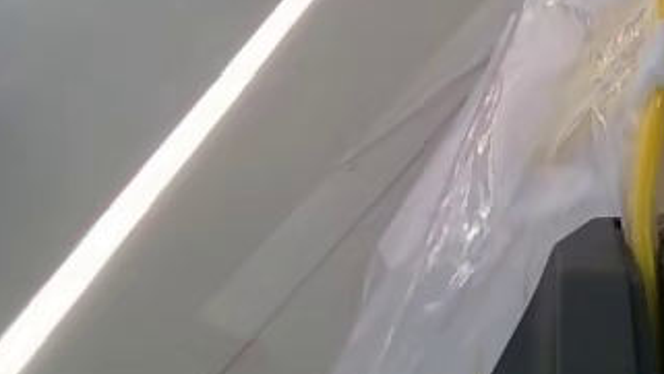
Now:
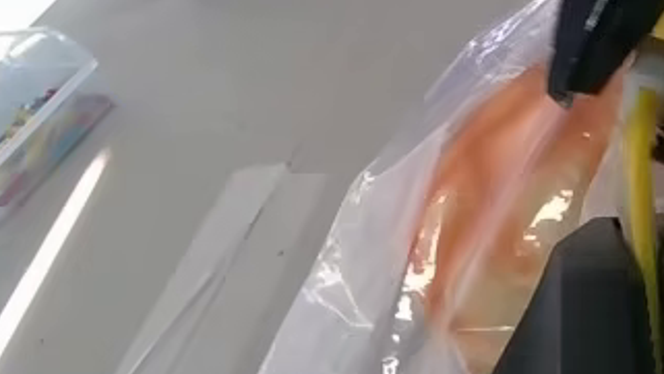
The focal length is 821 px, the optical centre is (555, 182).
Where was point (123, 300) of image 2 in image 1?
[387, 55]
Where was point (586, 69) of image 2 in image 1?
moved
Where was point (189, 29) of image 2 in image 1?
out of view
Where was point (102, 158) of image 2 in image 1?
out of view
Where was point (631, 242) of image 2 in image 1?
on the gripper
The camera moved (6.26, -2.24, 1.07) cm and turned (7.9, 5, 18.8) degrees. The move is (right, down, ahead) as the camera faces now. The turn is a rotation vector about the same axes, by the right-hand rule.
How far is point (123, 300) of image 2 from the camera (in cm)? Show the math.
In image 1: (387, 55)
Lens distortion: small
Without the rotation = (387, 55) rotated by (-7.9, -5, -18.8) degrees = (299, 239)
Disparity in x = 299 - 123 = 176 px
Pixels from centre = 299 - 555 = -256 px
Depth = (focal length * move right - pixels from centre * move ahead) / disparity = (821 * 6.26 - (-256) * 1.07) / 176 = (5139.46 - (-273.92)) / 176 = 5413.38 / 176 = 30.8 cm
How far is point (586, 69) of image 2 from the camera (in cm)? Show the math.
In image 1: it moved, so can't triangulate
Depth by eye ≈ 9.1 cm
